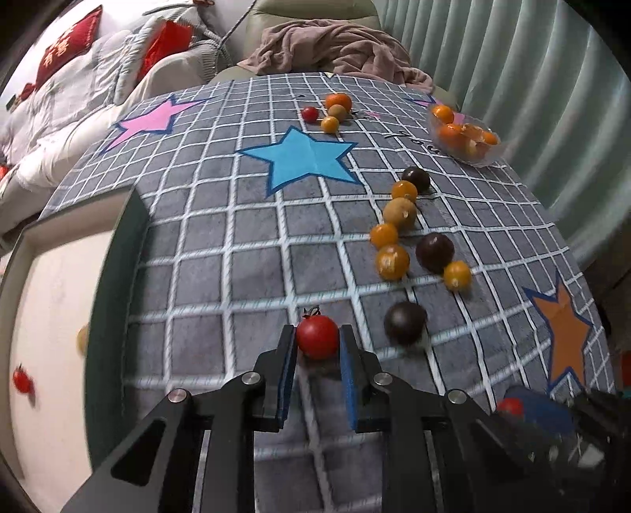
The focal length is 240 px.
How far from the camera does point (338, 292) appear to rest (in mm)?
149

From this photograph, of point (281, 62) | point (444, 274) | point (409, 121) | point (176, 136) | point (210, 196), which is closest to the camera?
point (444, 274)

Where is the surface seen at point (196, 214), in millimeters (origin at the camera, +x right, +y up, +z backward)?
(-97, 44, -174)

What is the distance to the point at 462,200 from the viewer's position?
21.7 centimetres

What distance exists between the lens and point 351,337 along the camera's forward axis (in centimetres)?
10.7

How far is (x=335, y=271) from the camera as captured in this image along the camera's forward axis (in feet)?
0.514

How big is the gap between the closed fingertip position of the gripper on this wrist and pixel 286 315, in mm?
21

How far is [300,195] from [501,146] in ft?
0.947

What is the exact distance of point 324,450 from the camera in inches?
3.90

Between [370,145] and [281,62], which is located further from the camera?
[281,62]

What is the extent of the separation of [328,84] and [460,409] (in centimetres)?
54.2

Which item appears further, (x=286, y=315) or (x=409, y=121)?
(x=409, y=121)

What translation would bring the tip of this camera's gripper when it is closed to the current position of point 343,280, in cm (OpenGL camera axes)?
(1.6, 2.8, -2.3)

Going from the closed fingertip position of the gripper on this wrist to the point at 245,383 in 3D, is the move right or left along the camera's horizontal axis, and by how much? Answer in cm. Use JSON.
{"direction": "left", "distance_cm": 2.5}

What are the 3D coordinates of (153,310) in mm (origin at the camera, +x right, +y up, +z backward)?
(-106, -26, -129)

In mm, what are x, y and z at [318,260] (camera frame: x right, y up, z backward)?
(0, 6, -160)

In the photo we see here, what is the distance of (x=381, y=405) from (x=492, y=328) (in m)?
0.128

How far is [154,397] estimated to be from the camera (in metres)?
0.101

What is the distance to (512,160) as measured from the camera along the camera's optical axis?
0.540m

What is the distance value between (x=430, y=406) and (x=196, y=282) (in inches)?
5.67

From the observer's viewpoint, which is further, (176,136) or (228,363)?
(176,136)

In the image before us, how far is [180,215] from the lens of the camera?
0.568ft

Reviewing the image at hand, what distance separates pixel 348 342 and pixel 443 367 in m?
0.073

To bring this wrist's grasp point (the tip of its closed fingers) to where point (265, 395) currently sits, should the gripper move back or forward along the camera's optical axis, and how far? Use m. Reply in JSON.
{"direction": "back", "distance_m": 0.056}

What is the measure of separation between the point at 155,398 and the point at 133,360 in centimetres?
2.9

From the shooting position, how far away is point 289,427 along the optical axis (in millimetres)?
105

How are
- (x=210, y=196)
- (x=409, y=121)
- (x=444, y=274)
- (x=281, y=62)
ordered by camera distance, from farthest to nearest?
1. (x=281, y=62)
2. (x=409, y=121)
3. (x=210, y=196)
4. (x=444, y=274)
